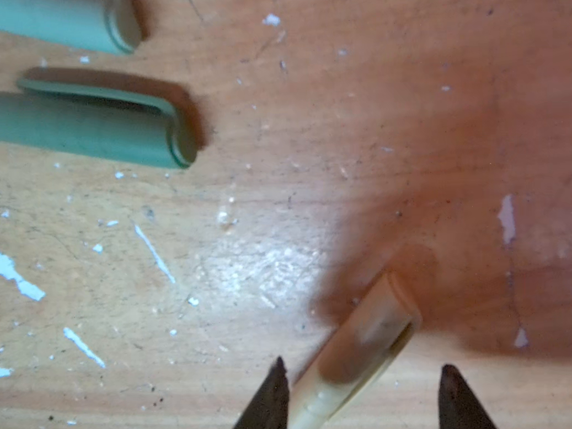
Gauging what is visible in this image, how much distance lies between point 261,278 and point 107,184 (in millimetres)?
53

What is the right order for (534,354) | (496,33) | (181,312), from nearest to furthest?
(496,33) < (534,354) < (181,312)

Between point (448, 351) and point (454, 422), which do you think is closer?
point (454, 422)

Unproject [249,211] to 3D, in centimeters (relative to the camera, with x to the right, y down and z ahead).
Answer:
(-0.9, -0.1, 11.0)

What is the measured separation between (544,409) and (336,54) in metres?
0.109

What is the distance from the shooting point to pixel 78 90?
0.359 feet

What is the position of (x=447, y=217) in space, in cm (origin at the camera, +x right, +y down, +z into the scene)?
(4.2, 0.1, 9.0)

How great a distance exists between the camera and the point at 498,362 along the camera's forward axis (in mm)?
99

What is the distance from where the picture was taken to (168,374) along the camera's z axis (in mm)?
145

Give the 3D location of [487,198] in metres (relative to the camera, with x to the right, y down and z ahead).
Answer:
(0.050, -0.004, 0.085)

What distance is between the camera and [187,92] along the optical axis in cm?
10.4

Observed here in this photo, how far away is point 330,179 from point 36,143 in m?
0.079

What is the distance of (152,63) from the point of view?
0.105 meters

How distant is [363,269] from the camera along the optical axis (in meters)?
0.104

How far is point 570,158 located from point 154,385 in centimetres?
14.9

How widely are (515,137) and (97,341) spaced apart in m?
0.150

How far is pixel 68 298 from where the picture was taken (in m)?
0.148

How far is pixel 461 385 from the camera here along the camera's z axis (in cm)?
8.0

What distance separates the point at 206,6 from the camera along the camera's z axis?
0.094 m

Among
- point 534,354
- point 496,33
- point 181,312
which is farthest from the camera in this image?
point 181,312

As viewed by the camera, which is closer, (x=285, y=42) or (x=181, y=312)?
(x=285, y=42)
